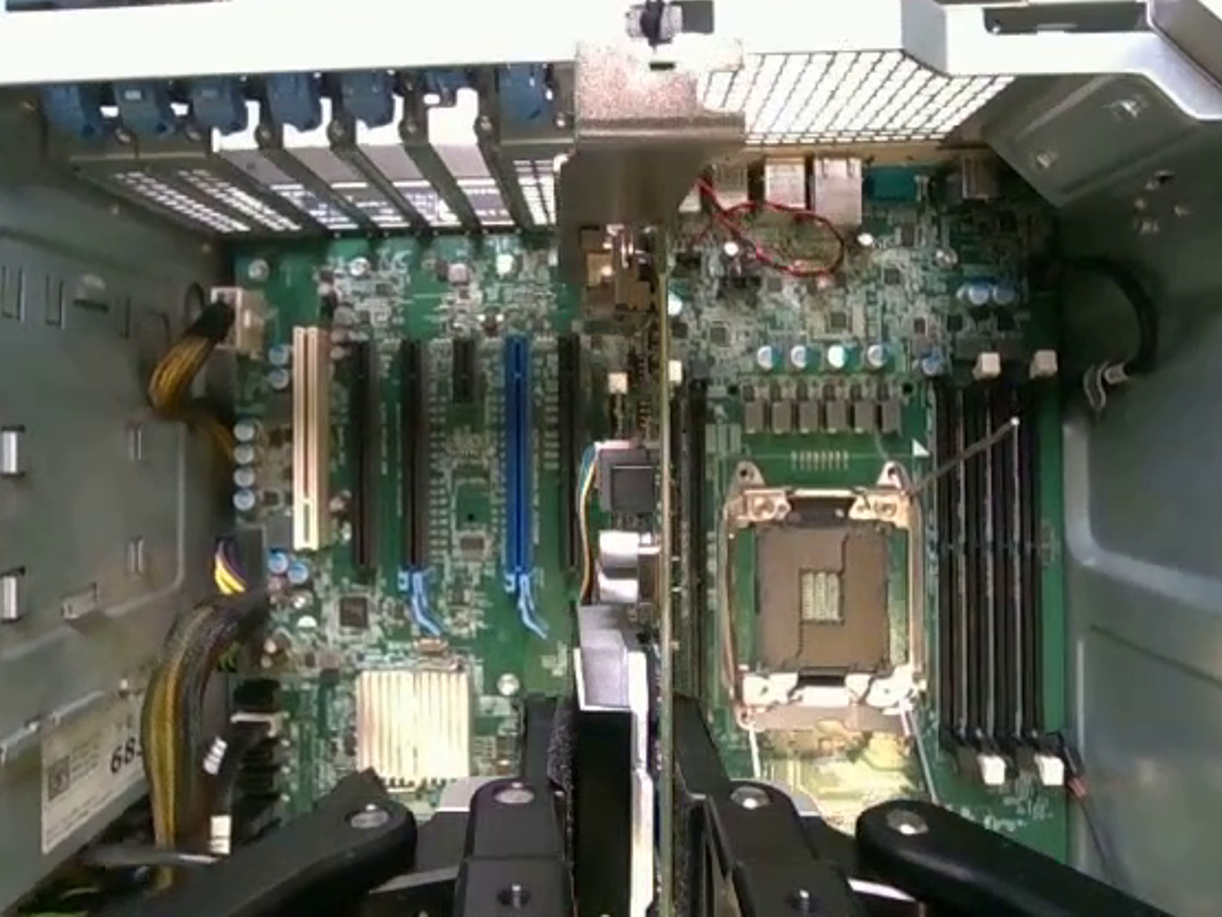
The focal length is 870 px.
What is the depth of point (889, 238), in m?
0.333
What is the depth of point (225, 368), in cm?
34.5
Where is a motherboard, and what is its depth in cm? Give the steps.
Pixel: (436, 388)
Edge pixels: (238, 527), (1058, 510)
Size in the image = √((1058 - 238)² + (527 - 510)²) = 820 px
Actual size ≈ 31.9 cm
Depth = focal length × actual size / size in the image = 870 × 31.9 / 820 = 33.8 cm
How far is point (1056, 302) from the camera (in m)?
0.327
